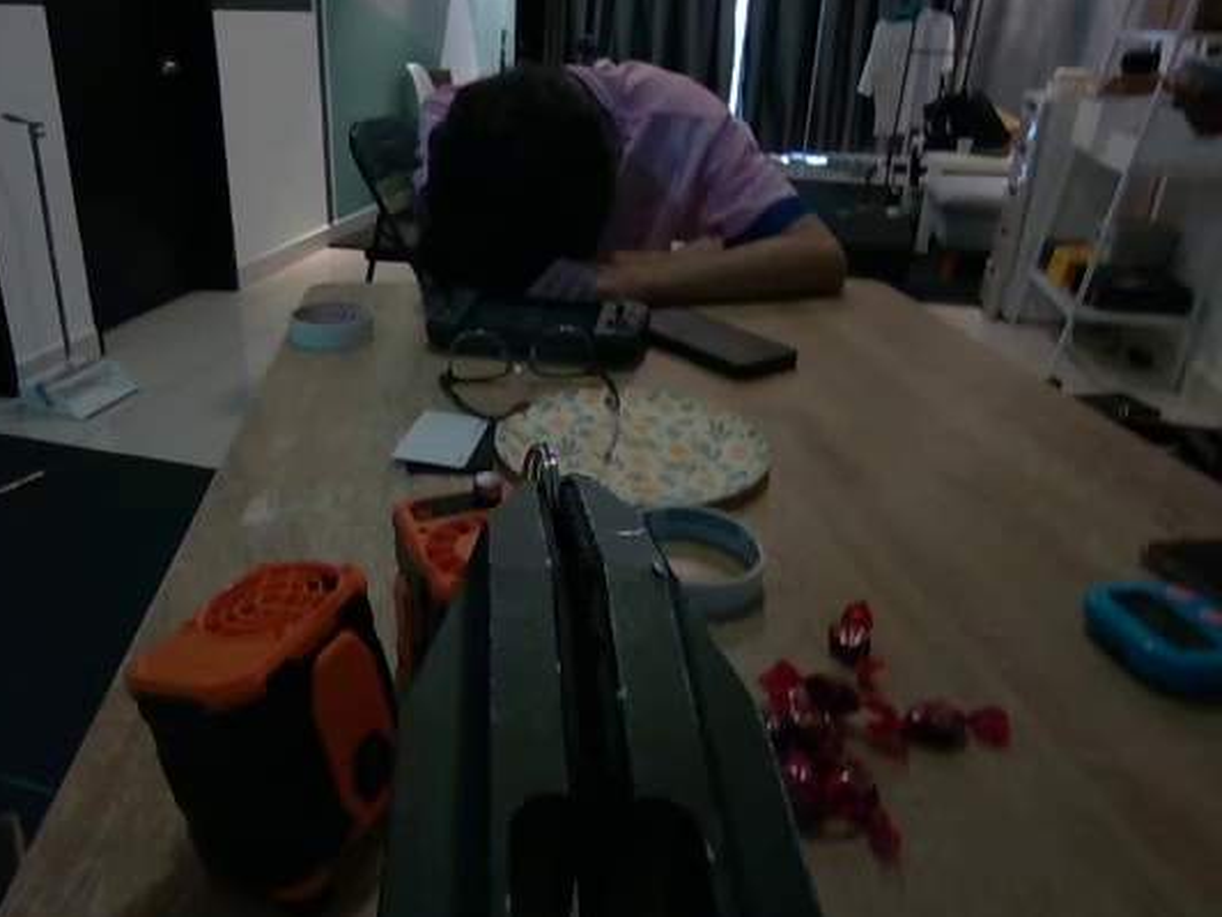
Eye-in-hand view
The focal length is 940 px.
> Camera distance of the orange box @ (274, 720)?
Roughly 31.0 cm.
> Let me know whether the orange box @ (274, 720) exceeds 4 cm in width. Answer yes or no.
Yes
